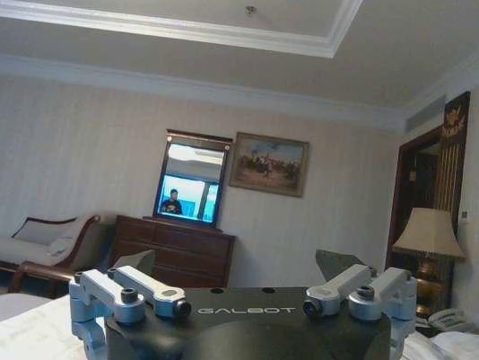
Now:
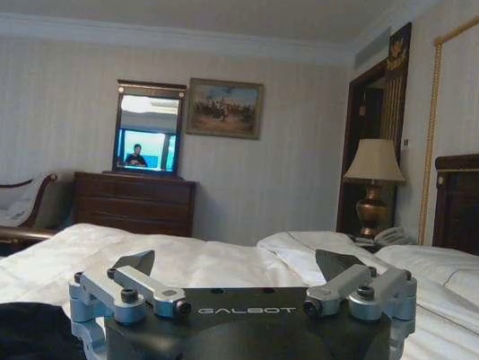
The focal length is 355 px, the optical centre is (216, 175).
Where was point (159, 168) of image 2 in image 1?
[197, 217]
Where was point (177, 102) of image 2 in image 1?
[222, 154]
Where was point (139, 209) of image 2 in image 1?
[175, 259]
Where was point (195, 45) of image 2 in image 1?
[245, 101]
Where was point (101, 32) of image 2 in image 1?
[157, 85]
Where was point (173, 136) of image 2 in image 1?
[214, 186]
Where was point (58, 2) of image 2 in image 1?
[121, 56]
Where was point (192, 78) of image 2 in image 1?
[238, 132]
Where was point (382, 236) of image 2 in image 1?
[438, 317]
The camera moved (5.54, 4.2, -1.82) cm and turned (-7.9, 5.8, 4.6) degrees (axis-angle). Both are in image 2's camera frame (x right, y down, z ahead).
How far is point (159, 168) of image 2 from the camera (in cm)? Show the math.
Match in image 1: (197, 217)
Lens distortion: small
Without the rotation = (197, 217) rotated by (7.9, -5.8, -4.6) degrees = (162, 171)
Parallax in x = 162 - 159 = 3 px, too small to triangulate
Depth ≈ 378.9 cm
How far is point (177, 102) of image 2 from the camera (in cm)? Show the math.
Match in image 1: (222, 154)
Lens distortion: small
Without the rotation = (222, 154) rotated by (7.9, -5.8, -4.6) degrees = (182, 105)
Parallax in x = 182 - 177 = 5 px, too small to triangulate
Depth ≈ 378.2 cm
